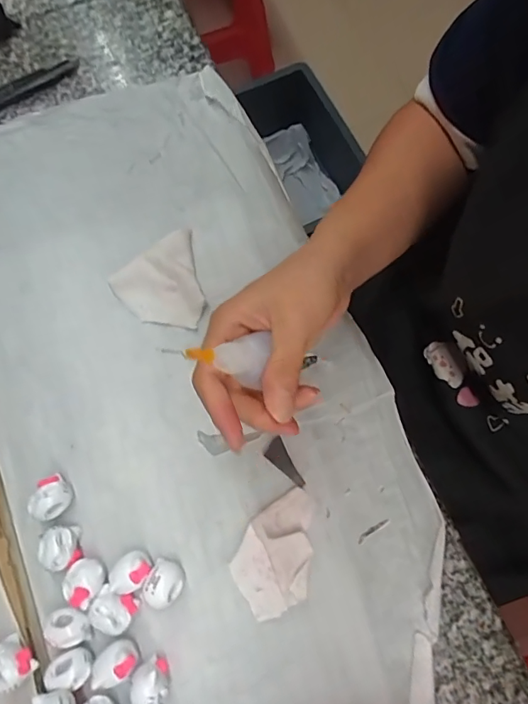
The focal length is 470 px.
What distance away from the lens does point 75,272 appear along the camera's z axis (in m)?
0.36

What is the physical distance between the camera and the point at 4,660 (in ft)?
0.88

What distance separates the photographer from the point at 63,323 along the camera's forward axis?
0.35 m

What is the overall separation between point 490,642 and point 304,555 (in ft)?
0.41

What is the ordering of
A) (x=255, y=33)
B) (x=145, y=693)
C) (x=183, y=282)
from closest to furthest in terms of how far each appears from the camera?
1. (x=145, y=693)
2. (x=183, y=282)
3. (x=255, y=33)

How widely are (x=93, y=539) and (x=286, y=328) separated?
0.615ft

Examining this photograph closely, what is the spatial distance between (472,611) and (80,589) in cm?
23.8

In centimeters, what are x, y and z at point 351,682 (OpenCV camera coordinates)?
(5.3, 19.7, 27.8)

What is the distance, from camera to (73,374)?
13.24 inches

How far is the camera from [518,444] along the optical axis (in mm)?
347

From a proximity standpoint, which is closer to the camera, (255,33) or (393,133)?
(393,133)

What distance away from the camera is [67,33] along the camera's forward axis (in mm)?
426

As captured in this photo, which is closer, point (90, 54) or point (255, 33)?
point (90, 54)

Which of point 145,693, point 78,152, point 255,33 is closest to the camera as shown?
point 145,693

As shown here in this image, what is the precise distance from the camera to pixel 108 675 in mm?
272

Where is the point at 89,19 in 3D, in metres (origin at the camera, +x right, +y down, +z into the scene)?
(-0.153, -0.294, 0.429)

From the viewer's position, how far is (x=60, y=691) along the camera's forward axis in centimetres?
26.7

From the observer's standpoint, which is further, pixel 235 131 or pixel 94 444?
pixel 235 131

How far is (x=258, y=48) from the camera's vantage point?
1.45m

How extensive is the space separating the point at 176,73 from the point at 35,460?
1.070 ft

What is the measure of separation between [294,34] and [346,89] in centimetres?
33.3

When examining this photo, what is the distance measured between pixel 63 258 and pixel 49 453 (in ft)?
0.47

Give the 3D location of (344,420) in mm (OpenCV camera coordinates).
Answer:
(56, 47, 319)
